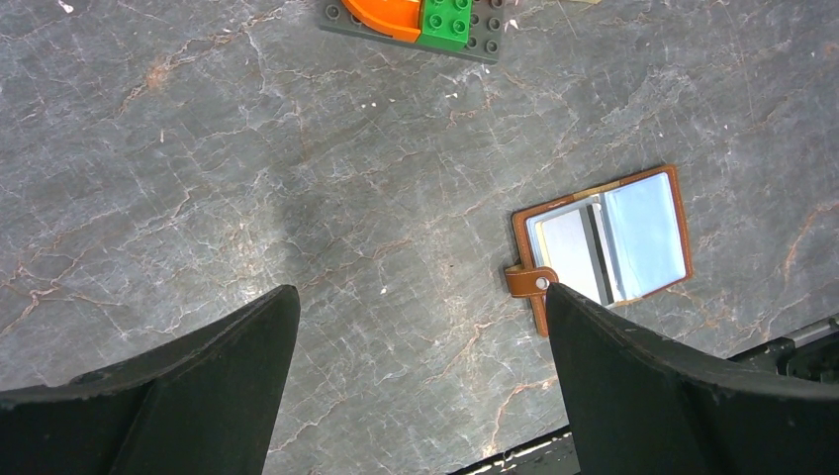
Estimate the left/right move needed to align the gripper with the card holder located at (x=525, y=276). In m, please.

right 0.077

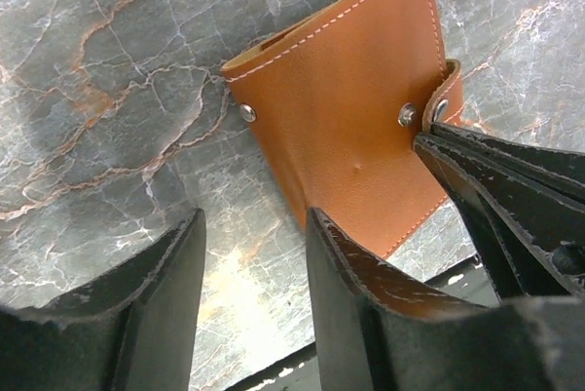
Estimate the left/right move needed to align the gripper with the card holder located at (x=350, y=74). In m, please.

right 0.032

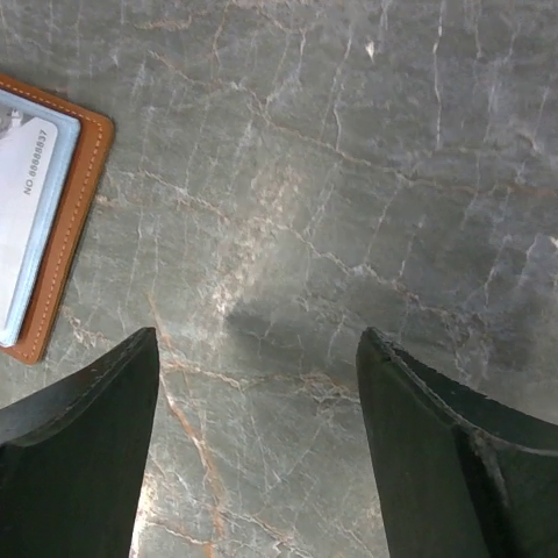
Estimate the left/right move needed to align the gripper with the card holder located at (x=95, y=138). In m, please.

left 0.060

